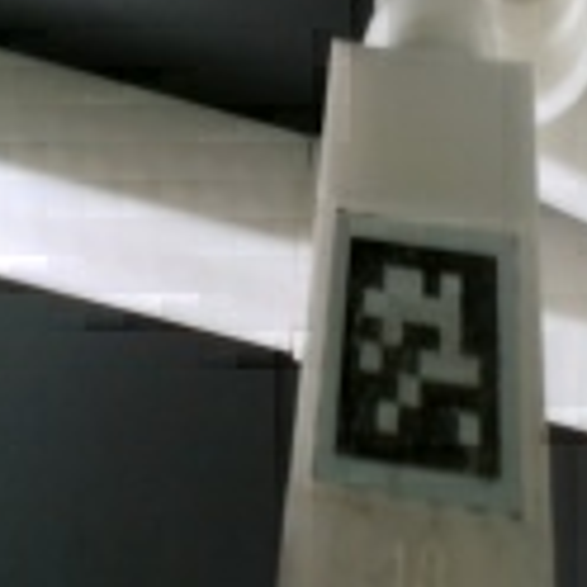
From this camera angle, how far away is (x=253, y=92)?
0.676ft

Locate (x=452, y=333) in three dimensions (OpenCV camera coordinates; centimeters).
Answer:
(1.8, 0.3, 8.5)

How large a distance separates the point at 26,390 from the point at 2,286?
2.4cm

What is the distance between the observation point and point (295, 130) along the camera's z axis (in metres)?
0.208

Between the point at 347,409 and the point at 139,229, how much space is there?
4.54 inches

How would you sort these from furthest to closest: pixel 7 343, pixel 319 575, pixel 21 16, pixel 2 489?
pixel 2 489
pixel 7 343
pixel 21 16
pixel 319 575

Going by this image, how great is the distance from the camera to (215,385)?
0.805 feet

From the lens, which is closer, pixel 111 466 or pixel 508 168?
pixel 508 168

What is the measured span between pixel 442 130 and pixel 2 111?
138 mm

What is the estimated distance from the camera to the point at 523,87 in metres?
0.097

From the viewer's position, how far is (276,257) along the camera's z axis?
186mm

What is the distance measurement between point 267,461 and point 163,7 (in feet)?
0.308

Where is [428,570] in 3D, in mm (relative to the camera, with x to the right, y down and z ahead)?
(14, 16, 77)

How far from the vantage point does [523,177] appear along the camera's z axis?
0.092m

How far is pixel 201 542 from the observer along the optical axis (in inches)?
10.72

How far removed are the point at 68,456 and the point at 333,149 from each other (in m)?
0.194

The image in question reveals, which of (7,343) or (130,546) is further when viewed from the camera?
(130,546)

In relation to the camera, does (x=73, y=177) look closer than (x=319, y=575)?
No

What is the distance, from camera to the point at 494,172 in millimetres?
92

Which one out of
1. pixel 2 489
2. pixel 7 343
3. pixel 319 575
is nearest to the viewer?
pixel 319 575

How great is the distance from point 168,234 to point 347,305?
0.352 feet

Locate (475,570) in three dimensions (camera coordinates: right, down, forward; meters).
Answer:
(0.019, 0.016, 0.076)

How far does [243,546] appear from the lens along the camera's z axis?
0.270m
